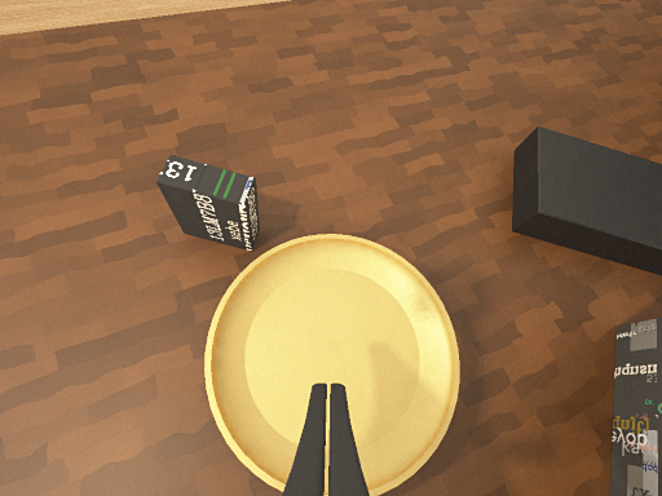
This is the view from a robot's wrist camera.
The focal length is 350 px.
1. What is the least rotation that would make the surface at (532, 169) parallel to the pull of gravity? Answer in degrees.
1
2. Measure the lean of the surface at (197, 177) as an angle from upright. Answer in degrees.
90
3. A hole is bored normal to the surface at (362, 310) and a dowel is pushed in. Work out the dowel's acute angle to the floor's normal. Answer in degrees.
0
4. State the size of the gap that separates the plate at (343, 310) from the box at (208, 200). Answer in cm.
1.0
